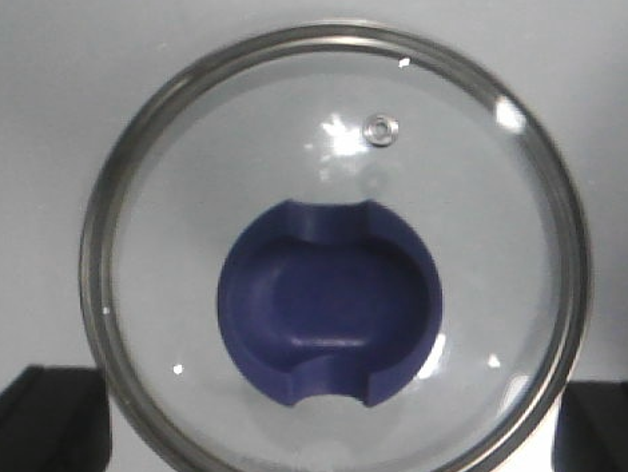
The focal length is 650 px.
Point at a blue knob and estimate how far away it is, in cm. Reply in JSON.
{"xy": [333, 301], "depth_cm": 18.6}
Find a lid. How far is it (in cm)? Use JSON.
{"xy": [334, 270], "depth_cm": 18.6}
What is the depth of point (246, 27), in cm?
22.5
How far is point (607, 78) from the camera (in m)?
0.225
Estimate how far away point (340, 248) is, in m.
0.186
